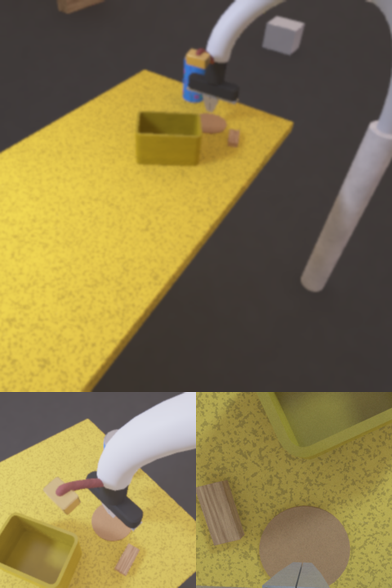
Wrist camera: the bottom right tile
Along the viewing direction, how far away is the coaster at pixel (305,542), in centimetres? Approximately 20.4 centimetres.
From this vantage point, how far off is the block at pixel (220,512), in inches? The depth is 7.8 inches.
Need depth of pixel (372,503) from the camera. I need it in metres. Close to 0.194 metres.
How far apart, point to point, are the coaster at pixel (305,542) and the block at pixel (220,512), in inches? My estimate is 3.5 inches.
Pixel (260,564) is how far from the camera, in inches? About 8.6 inches.
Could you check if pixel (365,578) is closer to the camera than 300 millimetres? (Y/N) Y
